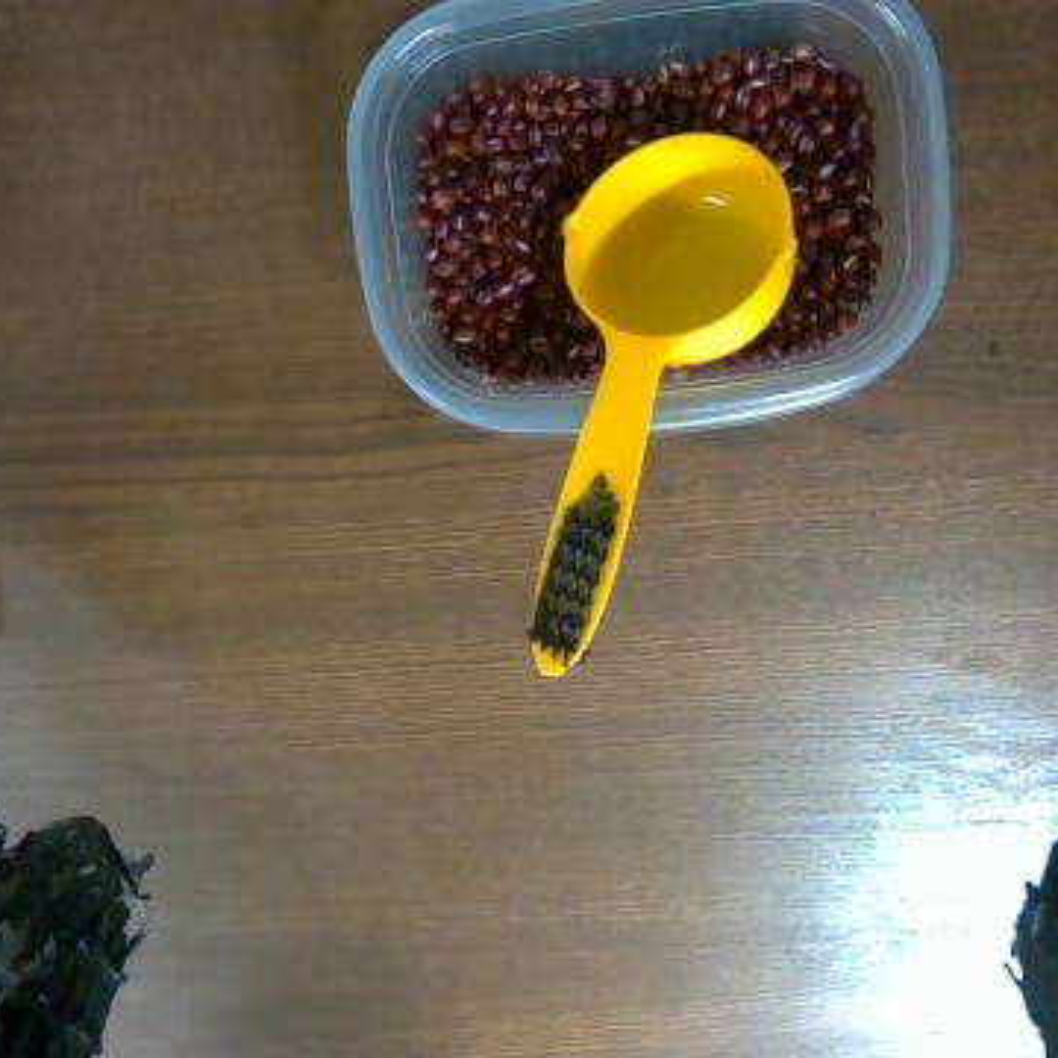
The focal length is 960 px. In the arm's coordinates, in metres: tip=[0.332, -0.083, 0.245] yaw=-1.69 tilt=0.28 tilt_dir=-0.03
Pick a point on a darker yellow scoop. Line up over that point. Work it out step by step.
Darker yellow scoop: pixel (665, 251)
Spot straight below the gripper: (603, 572)
Gap right in the picture ≈ 0.017 m
Gap up in the picture ≈ 0.088 m
Picture right, in the arm's axes = (cos(yaw), sin(yaw)) = (cos(-1.69), sin(-1.69)) = (-0.119, -0.993)
Picture up, in the arm's axes = (-sin(yaw), cos(yaw)) = (0.993, -0.119)
Move = gap right * picture right + gap up * picture up = 0.017 * (-0.119, -0.993) + 0.088 * (0.993, -0.119) = (0.085, -0.027) m
Goal = tip + move = (0.332, -0.083) + (0.085, -0.027) = (0.417, -0.110) m
Distance to move = sqrt(0.085^2 + (-0.027)^2) = 0.089 m
Lined up to begin with (within 0.02 m)? 0.089 >= 0.02, so no
